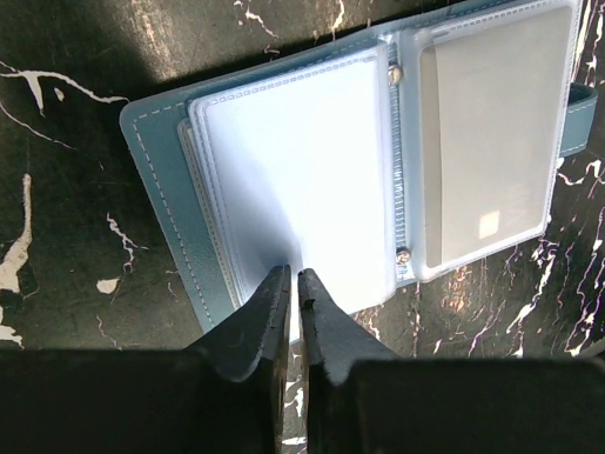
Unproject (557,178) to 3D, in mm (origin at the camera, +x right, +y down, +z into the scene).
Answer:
(118, -23, 212)

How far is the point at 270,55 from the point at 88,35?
0.149ft

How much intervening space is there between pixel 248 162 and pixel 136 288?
0.051 meters

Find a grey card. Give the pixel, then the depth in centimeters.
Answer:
[491,142], 15.6 centimeters

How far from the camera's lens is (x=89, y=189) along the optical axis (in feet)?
0.388

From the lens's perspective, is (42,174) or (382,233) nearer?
(42,174)

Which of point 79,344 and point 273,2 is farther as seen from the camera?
point 79,344

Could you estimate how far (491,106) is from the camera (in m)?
0.148

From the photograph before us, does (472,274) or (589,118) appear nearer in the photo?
(589,118)

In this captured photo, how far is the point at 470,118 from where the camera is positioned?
14.8 centimetres

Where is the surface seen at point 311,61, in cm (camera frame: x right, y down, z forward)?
(0.3, -4.6, 12.6)

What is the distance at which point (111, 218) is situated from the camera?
4.90 inches

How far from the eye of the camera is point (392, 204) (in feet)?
0.531

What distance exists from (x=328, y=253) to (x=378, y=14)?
0.077 m

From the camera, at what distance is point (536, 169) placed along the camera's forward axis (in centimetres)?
17.0

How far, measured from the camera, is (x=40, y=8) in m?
0.096

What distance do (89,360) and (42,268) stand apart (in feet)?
0.341

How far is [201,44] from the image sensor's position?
11.4 cm
